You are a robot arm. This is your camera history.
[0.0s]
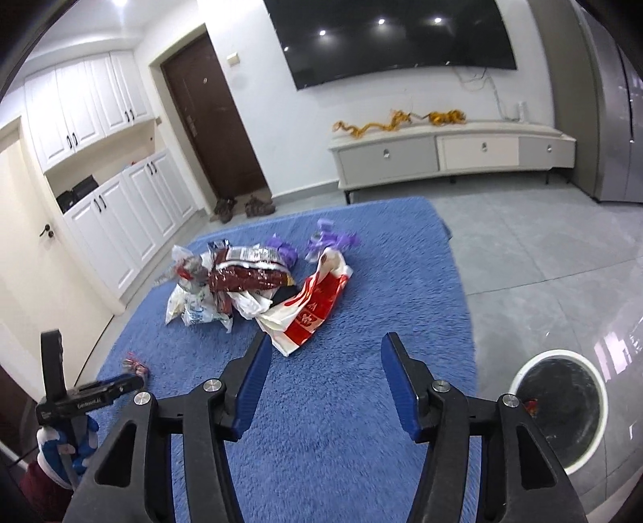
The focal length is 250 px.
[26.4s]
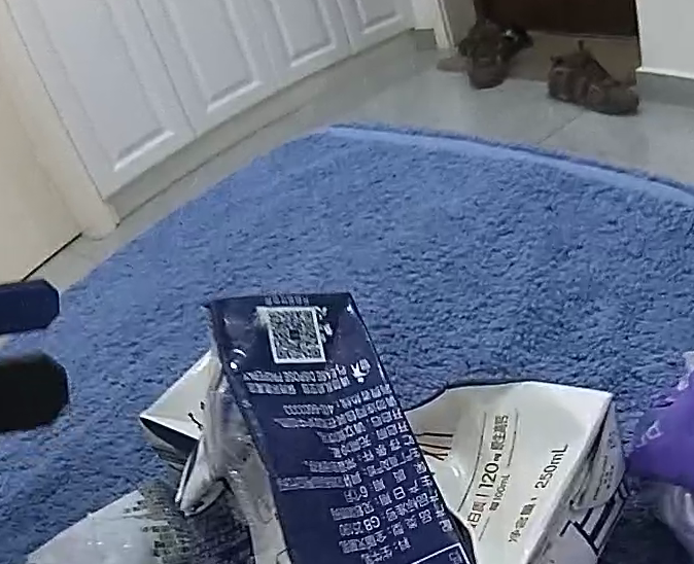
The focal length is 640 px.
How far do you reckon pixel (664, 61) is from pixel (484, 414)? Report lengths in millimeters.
1657 mm
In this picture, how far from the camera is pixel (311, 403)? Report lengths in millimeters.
111 mm
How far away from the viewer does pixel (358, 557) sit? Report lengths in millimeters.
96 mm
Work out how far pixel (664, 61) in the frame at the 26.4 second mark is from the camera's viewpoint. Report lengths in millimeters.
1457 mm
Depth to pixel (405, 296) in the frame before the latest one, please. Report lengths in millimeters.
269 mm
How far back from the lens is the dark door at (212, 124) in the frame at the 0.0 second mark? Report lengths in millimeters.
2065 mm
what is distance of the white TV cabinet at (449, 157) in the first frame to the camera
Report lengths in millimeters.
1242 mm
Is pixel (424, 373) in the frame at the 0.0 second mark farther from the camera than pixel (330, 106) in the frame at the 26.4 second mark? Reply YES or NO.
NO
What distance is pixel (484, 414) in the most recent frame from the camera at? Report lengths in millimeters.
137 mm
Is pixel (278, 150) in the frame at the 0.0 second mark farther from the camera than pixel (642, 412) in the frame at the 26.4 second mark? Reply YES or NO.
YES
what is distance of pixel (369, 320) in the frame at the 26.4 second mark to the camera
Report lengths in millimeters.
236 mm
